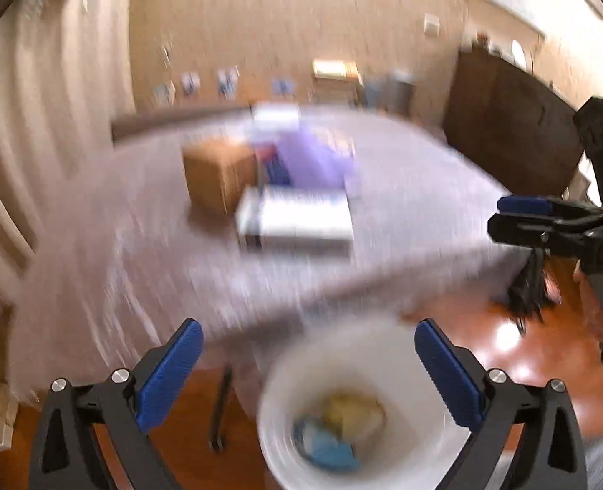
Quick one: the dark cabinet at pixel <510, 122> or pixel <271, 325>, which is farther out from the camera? The dark cabinet at pixel <510, 122>.
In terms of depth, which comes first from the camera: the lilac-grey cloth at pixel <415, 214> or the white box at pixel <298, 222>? The white box.
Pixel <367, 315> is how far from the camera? About 0.175 metres.
